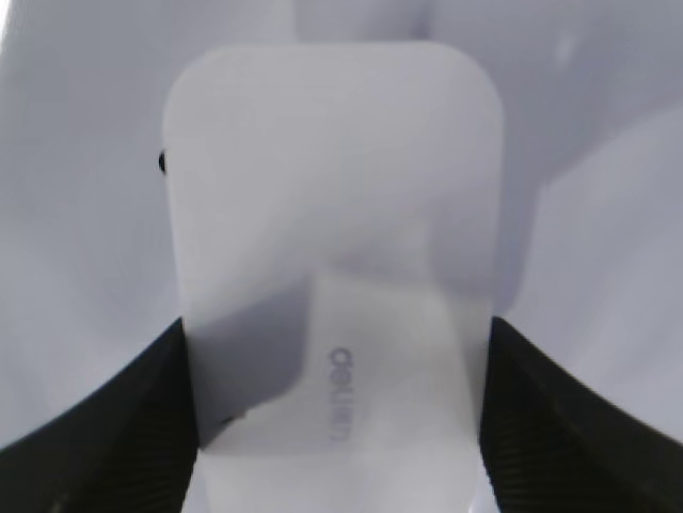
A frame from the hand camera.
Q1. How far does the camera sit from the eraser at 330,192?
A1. That's 10 cm.

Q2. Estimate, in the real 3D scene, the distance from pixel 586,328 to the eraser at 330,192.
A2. About 13 cm.

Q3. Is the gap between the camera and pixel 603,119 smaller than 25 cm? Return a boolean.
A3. True

